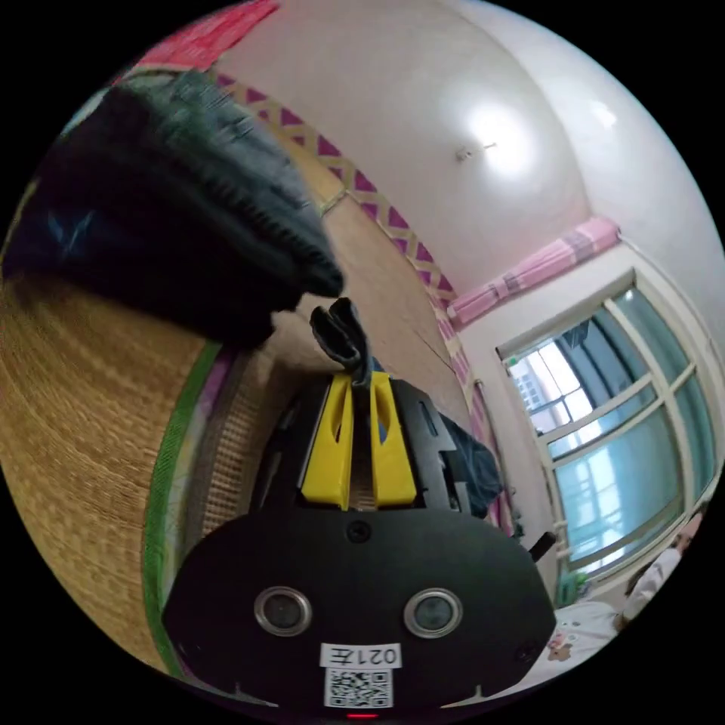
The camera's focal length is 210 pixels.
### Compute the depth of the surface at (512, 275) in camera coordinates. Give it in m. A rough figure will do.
1.76 m.

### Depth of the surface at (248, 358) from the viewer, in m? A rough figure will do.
Estimated at 0.25 m.

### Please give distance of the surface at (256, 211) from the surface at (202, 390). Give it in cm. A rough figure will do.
That's roughly 19 cm.

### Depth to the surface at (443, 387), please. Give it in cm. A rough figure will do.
It's about 86 cm away.

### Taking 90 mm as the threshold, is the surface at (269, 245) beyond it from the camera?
yes

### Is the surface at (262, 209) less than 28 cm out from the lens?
yes

